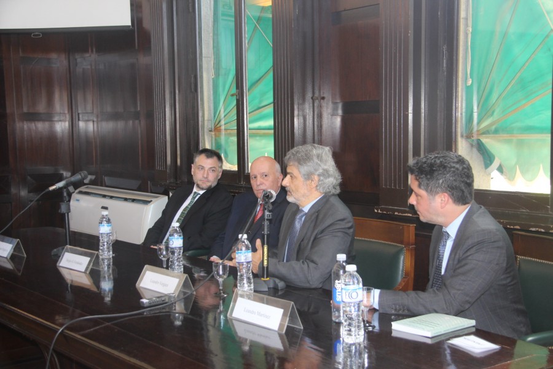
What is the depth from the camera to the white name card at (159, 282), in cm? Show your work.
Opposite edges: (142, 278), (176, 287)
Real size across the line of sight ≈ 13.5 cm
Apparent size = √((176 − 142)² + (287 − 278)²) = 35 px
Focal length ≈ 590 px
Depth = focal length × real size / apparent size = 590 × 13.5 / 35 = 227.6 cm
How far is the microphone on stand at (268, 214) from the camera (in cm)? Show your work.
Opposite edges: (264, 190), (274, 288)
Real size across the line of sight ≈ 37.3 cm
Apparent size = √((274 − 264)² + (288 − 190)²) = 99 px
Depth = focal length × real size / apparent size = 590 × 37.3 / 99 = 222.3 cm
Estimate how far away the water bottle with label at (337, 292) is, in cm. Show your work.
Opposite edges: (340, 253), (334, 321)
Real size across the line of sight ≈ 21.0 cm
Apparent size = √((340 − 334)² + (321 − 253)²) = 68 px
Depth = focal length × real size / apparent size = 590 × 21.0 / 68 = 182.2 cm
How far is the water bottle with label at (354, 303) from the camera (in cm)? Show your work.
Opposite edges: (353, 264), (352, 343)
Real size across the line of sight ≈ 21.8 cm
Apparent size = √((353 − 352)² + (343 − 264)²) = 79 px
Depth = focal length × real size / apparent size = 590 × 21.8 / 79 = 162.8 cm
